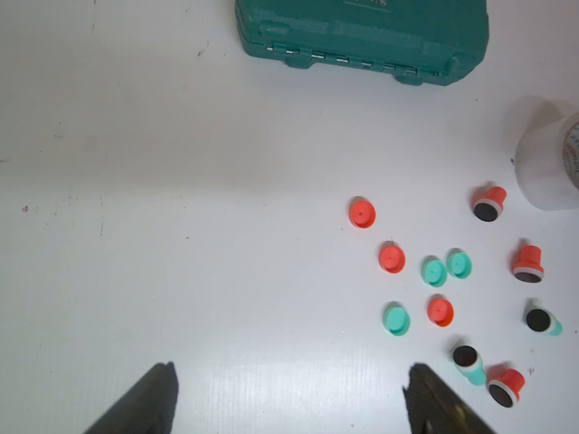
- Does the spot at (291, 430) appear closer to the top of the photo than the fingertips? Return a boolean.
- False
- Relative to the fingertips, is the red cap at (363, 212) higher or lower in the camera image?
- Higher
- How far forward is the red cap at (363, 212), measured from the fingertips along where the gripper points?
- Approx. 20.1 centimeters
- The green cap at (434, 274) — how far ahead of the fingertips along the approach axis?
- Approx. 18.5 centimeters
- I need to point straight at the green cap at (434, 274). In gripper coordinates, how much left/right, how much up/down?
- 15.3 centimeters right / 10.3 centimeters down
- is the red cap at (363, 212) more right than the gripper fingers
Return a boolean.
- True
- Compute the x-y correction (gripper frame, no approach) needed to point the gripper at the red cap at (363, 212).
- 7.3 centimeters right / 4.1 centimeters down
